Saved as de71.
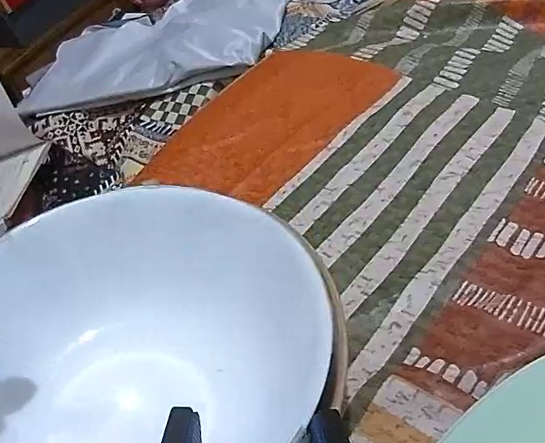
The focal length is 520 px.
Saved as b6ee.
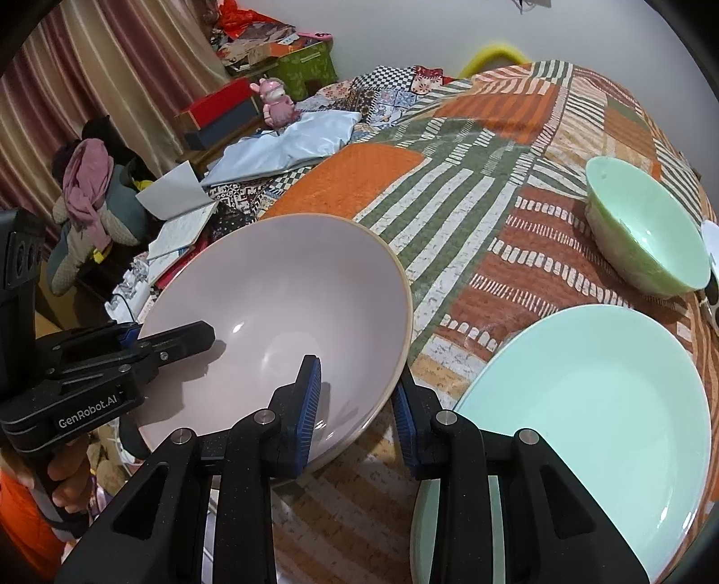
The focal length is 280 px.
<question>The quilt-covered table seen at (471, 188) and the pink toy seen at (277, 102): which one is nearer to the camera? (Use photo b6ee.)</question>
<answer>the quilt-covered table</answer>
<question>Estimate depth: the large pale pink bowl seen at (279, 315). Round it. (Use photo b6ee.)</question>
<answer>0.18 meters</answer>
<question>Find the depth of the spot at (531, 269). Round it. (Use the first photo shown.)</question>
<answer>0.19 meters</answer>
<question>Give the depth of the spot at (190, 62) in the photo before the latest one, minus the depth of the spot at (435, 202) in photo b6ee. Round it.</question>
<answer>0.41 meters</answer>
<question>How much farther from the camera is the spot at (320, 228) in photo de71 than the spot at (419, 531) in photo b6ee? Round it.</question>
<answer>0.17 meters</answer>
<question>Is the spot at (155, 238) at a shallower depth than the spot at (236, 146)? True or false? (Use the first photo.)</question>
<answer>true</answer>
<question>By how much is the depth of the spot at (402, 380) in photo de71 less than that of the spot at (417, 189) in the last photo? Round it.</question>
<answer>0.06 meters</answer>
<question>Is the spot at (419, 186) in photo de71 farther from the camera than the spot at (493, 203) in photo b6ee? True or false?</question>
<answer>true</answer>
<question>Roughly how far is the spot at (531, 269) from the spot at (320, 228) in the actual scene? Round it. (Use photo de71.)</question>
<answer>0.10 meters</answer>
